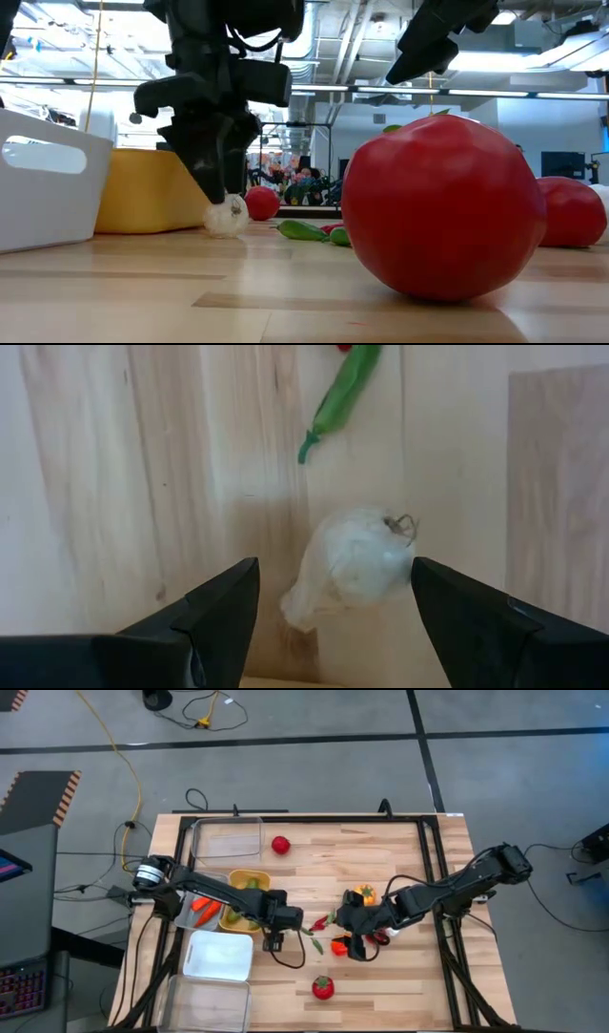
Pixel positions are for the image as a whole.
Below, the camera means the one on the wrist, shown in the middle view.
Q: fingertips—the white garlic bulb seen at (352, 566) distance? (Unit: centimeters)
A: Around 0.7 centimeters
